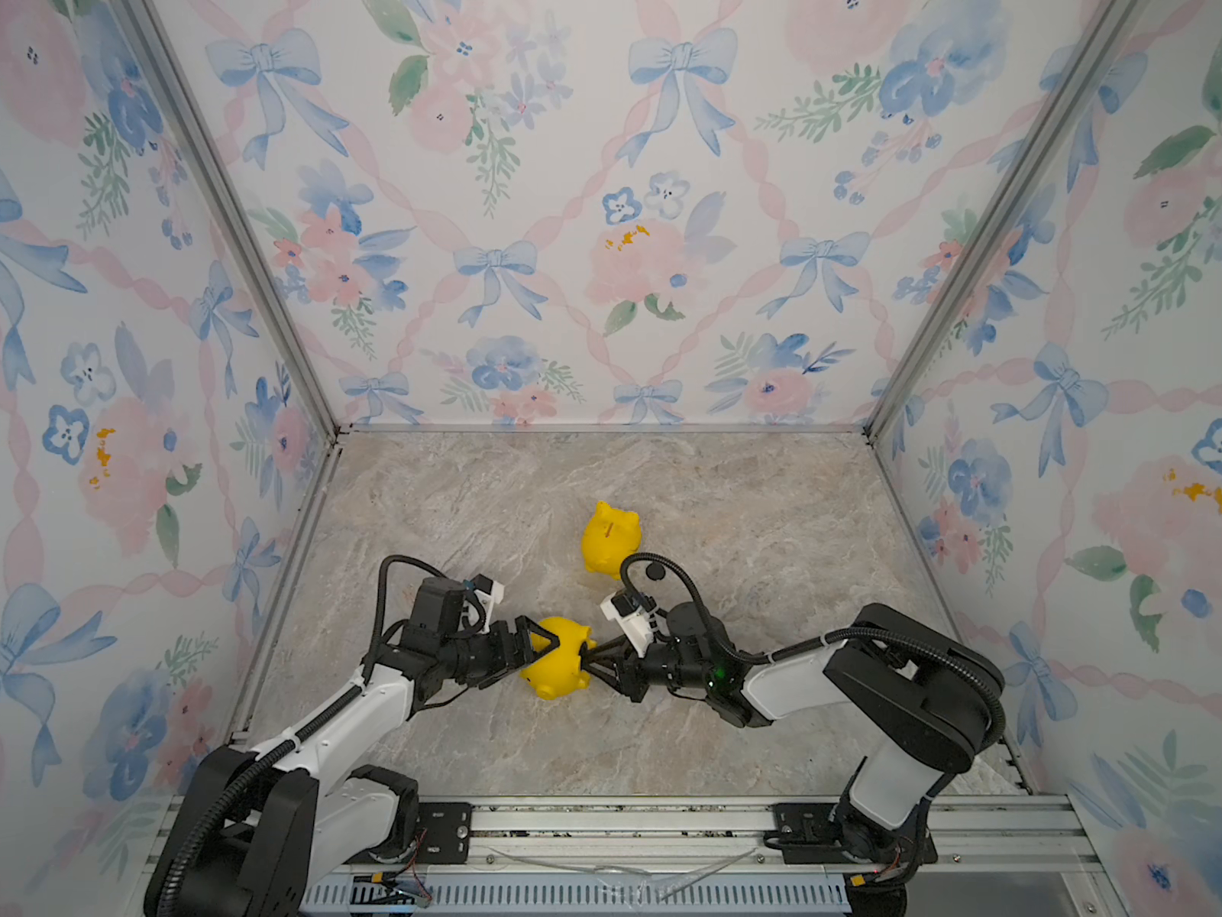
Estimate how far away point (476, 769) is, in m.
0.813
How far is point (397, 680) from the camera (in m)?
0.609
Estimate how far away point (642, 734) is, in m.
0.844
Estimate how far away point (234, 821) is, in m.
0.460
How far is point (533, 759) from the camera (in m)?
0.822
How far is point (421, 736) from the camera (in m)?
0.840
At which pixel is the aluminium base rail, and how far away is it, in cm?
(594, 846), 75.2 cm
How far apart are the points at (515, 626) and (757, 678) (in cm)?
31.8
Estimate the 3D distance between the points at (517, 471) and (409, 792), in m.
0.630
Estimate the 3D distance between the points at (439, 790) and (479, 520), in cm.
46.3
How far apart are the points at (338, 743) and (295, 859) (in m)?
0.090
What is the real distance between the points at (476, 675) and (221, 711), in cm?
47.5
